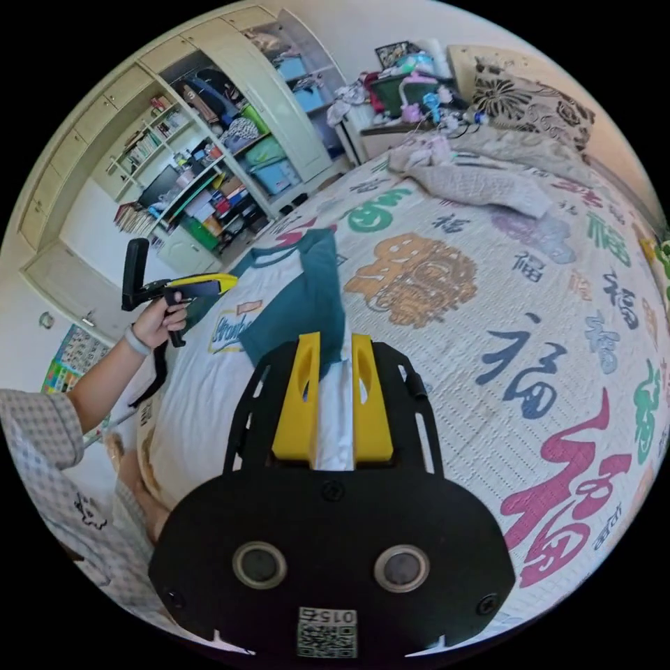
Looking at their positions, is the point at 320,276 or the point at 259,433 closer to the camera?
the point at 259,433

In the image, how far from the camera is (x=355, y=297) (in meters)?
0.27

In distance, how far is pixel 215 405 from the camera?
0.29 m

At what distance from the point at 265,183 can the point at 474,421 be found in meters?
2.31

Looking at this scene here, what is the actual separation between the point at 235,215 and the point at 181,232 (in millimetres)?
679

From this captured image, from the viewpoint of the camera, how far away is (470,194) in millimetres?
247

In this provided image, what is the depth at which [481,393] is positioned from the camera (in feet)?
0.51

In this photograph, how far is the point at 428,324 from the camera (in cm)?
20.8

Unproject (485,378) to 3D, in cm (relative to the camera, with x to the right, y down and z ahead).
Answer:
(15.0, 3.9, 16.0)

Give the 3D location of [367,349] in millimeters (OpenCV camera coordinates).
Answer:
(17, 5, 102)

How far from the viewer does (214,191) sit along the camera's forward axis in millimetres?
1427

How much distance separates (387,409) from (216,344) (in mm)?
400

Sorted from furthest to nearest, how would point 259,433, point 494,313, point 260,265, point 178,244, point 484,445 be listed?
point 178,244
point 260,265
point 494,313
point 484,445
point 259,433

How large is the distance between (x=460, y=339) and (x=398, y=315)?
78 mm

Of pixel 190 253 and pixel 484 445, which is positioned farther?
pixel 190 253

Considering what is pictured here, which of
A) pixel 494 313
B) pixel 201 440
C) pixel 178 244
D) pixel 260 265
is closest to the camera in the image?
pixel 494 313

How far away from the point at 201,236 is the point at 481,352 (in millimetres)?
2304

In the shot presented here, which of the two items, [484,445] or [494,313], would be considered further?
[494,313]

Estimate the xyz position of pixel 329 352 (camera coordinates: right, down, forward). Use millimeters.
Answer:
(-7, 15, 242)

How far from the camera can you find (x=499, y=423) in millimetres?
134

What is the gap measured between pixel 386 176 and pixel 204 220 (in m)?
2.01

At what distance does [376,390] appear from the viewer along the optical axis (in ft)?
0.26

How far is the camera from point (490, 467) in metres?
0.12
